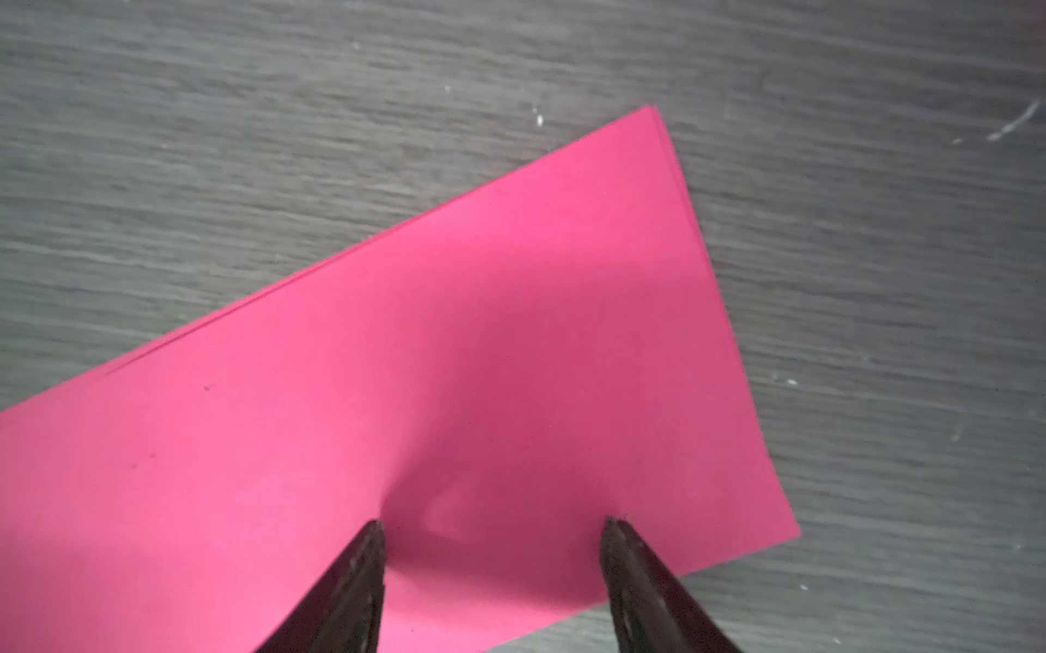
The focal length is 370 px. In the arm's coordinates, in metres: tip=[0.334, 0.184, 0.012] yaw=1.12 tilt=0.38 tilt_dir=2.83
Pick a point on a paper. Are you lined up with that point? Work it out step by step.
Paper: pixel (485, 384)
Going straight down, the gripper lands at: (508, 538)
Error right in the image ≈ -0.006 m
Error up in the image ≈ 0.038 m
Image right, in the arm's axes = (cos(yaw), sin(yaw)) = (cos(1.12), sin(1.12)) = (0.436, 0.900)
Image up, in the arm's axes = (-sin(yaw), cos(yaw)) = (-0.900, 0.436)
Move = error right × image right + error up × image up = -0.006 × (0.436, 0.900) + 0.038 × (-0.900, 0.436) = (-0.037, 0.011) m
New position = tip + move = (0.334, 0.184) + (-0.037, 0.011) = (0.297, 0.195) m
Length of the move = √((-0.037)² + 0.011²) = 0.039 m
Lined up (within 0.02 m)? 0.039 ≥ 0.02, so no
